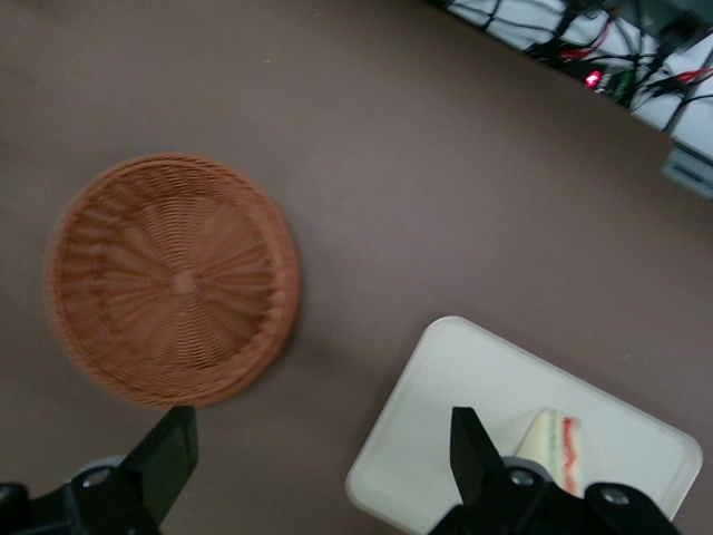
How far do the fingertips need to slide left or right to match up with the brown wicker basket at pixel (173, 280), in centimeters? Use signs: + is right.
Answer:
-21.6
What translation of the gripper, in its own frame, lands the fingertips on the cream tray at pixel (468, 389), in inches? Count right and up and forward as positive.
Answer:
(+5.9, -6.1, +14.0)
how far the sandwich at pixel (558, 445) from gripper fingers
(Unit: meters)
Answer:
0.395
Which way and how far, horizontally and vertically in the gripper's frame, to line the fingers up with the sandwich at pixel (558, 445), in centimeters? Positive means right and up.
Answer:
(+22.7, -17.9)
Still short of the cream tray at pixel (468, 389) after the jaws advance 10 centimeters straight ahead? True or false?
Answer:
true
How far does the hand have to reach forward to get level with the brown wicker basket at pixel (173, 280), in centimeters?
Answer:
37.3
